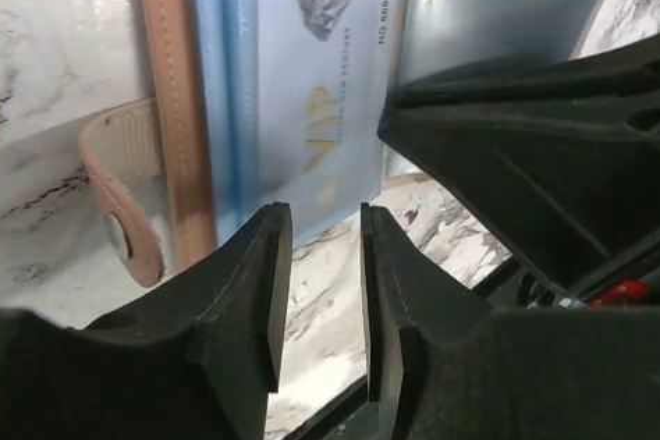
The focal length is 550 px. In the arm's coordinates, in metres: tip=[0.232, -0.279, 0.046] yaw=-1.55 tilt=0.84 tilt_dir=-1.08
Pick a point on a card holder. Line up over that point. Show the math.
Card holder: at (152, 135)
Going straight down, the gripper lands at: (279, 188)
Gap right in the picture ≈ -0.028 m
Gap up in the picture ≈ 0.025 m
Picture right, in the arm's axes = (cos(yaw), sin(yaw)) = (cos(-1.55), sin(-1.55)) = (0.021, -1.000)
Picture up, in the arm's axes = (-sin(yaw), cos(yaw)) = (1.000, 0.021)
Move = gap right × picture right + gap up × picture up = -0.028 × (0.021, -1.000) + 0.025 × (1.000, 0.021) = (0.024, 0.029) m
New position = tip + move = (0.232, -0.279) + (0.024, 0.029) = (0.256, -0.250) m
Distance to move = √(0.024² + 0.029²) = 0.038 m
Already lined up (within 0.02 m)? 0.038 ≥ 0.02, so no
